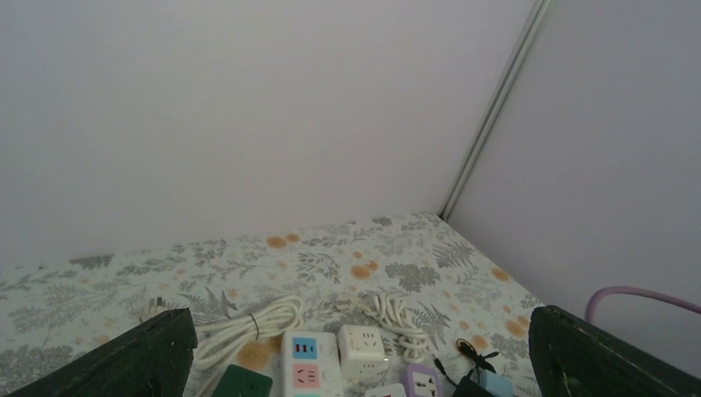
Question: How far away does point x=140, y=50 sit from the point where this was shot? A rough figure will do.
Answer: About 0.45 m from the camera.

Question: From where this photo was taken, how far away is point x=512, y=119? A rough figure will do.
Answer: I'd say 0.89 m.

Question: In this picture, how far from the camera is point x=679, y=349? A rough figure will do.
Answer: It's 0.66 m away.

Question: In this picture, how far from the camera is point x=206, y=162? A rough figure will do.
Answer: It's 0.59 m away.

